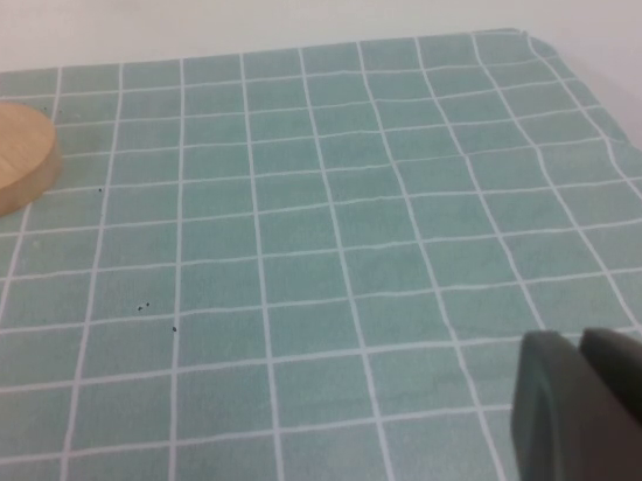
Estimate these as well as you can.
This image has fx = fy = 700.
(1) Checking: how far is the spot at pixel [110, 231] from my camera right now? Roughly is fine.
Solution: about 44 centimetres
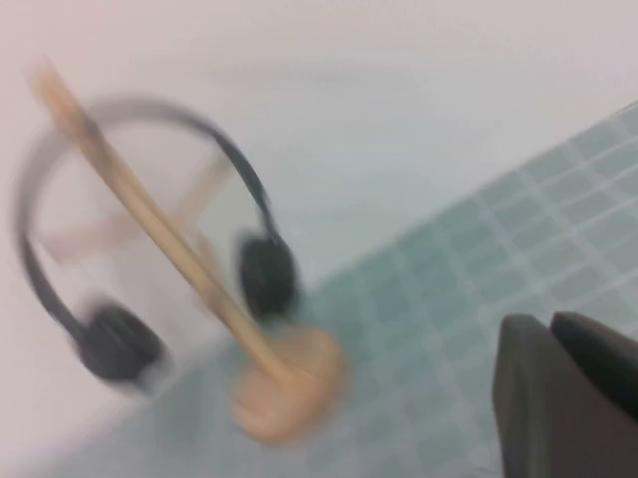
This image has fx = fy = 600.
(2) Checking: how far is the spot at pixel [444, 356] from my camera right now? Roughly is fine.
Solution: about 50 centimetres
